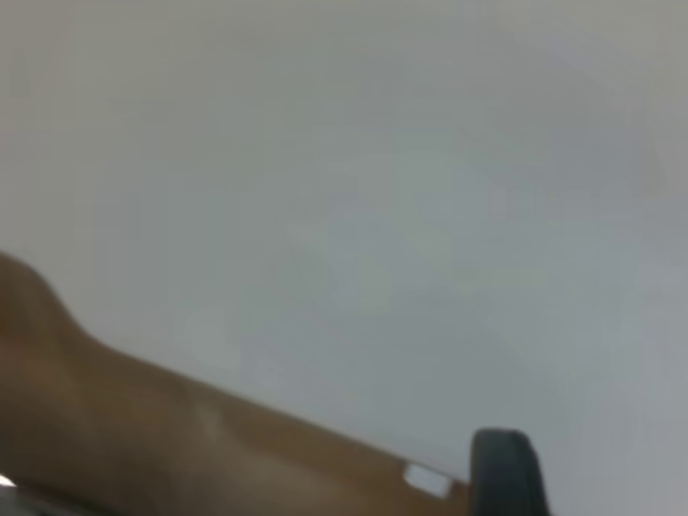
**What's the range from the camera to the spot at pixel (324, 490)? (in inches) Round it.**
About 23 inches from the camera.

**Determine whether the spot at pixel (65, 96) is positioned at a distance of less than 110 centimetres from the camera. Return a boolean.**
true

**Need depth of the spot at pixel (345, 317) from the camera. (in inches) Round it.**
The depth is 17 inches.

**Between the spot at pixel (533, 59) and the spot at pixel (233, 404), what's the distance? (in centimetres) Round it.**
Looks like 24 centimetres.

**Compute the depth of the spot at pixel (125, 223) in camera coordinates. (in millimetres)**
The depth is 451 millimetres.

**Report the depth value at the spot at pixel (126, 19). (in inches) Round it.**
Somewhere near 19 inches.

